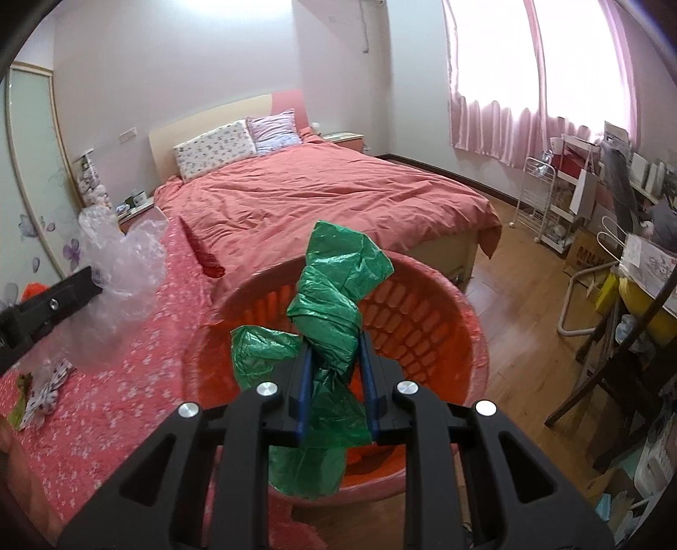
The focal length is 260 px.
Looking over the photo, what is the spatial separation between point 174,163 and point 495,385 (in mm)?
2693

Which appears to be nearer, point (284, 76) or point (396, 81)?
point (284, 76)

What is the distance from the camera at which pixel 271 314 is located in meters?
0.335

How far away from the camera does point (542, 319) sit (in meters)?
0.987

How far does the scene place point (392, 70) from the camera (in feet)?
7.447

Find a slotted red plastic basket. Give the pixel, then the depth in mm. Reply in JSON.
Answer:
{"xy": [427, 322], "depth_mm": 290}

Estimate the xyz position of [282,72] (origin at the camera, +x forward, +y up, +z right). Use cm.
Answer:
(193.2, 200.5, -54.1)

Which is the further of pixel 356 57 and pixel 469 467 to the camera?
pixel 356 57

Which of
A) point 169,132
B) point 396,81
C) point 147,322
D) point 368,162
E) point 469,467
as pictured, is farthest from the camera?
point 396,81

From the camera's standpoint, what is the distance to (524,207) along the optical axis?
1754mm

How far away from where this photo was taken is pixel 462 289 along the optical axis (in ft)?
4.046

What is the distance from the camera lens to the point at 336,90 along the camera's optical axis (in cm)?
229.8

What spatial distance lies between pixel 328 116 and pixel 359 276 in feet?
9.493

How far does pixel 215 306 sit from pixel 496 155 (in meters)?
2.426

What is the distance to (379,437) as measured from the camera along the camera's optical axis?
65mm

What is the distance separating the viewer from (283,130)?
207.7cm

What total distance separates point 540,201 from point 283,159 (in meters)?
2.093

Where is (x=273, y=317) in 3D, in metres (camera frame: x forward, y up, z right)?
(0.338, -0.053, -0.085)

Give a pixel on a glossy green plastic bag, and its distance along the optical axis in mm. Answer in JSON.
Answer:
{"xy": [334, 305], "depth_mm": 116}
